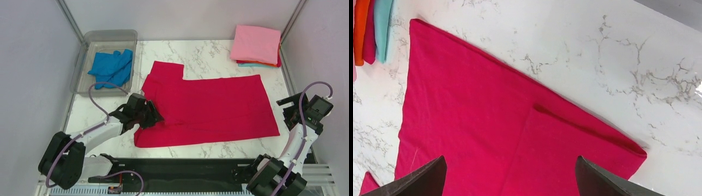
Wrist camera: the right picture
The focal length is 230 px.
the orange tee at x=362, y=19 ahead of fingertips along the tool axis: 25.6 cm.
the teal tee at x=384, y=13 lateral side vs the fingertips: Left.
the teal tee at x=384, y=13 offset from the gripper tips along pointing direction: 28.4 cm.
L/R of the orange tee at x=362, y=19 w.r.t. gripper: Left.
